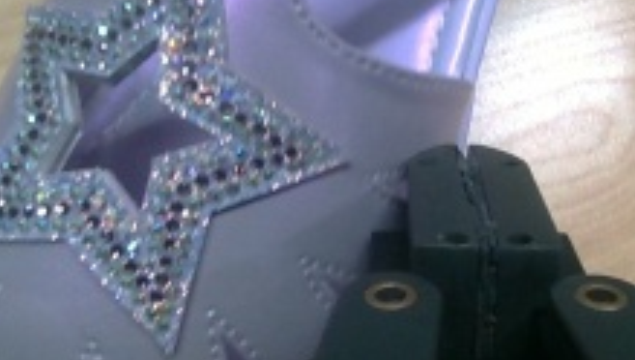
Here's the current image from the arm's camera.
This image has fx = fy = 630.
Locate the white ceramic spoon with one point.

I can't tell, because I don't see any white ceramic spoon.

